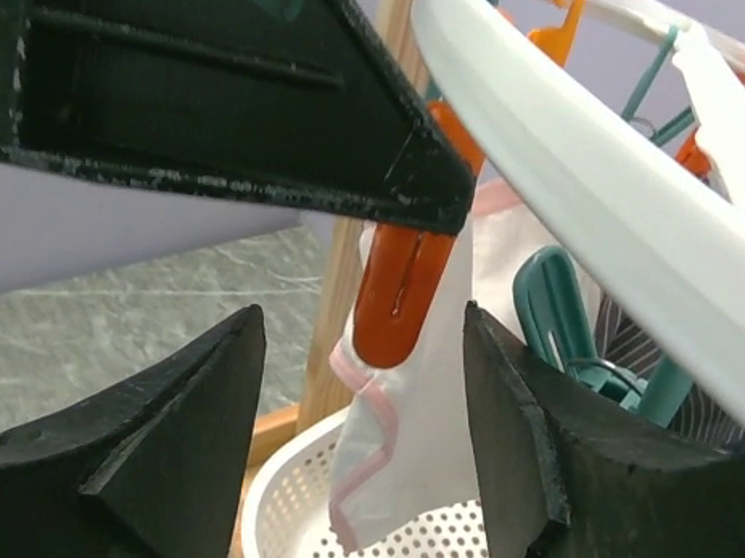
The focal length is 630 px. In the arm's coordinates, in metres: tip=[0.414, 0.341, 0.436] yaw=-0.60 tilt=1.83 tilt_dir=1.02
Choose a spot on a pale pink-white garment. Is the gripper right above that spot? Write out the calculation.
Pale pink-white garment: pixel (404, 455)
Spot straight below the gripper: (359, 322)
Gap right in the picture ~ 0.042 m
Gap up in the picture ~ 0.069 m (measured parallel to the ground, though from here the point appears below the landing spot)
Picture right, in the arm's axes = (cos(yaw), sin(yaw)) = (cos(-0.60), sin(-0.60)) = (0.825, -0.565)
Picture up, in the arm's axes = (-sin(yaw), cos(yaw)) = (0.565, 0.825)
Move = gap right * picture right + gap up * picture up = 0.042 * (0.825, -0.565) + 0.069 * (0.565, 0.825) = (0.074, 0.033) m
Target = tip + move = (0.414, 0.341) + (0.074, 0.033) = (0.488, 0.374) m
Length of the move = sqrt(0.074**2 + 0.033**2) = 0.081 m
Lined up (within 0.02 m)? 0.081 >= 0.02, so no
